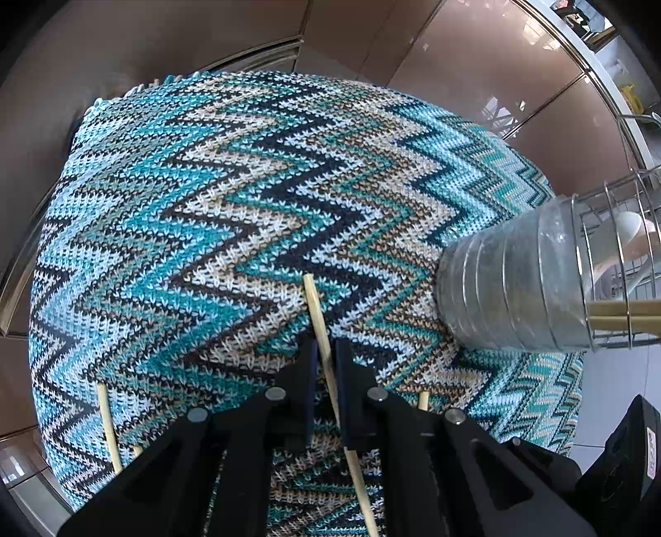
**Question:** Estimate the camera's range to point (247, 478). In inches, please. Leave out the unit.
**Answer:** 1.8

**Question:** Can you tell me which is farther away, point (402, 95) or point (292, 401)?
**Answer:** point (402, 95)

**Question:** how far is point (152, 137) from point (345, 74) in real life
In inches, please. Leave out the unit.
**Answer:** 21.5

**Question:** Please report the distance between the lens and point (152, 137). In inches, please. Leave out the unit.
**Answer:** 4.7

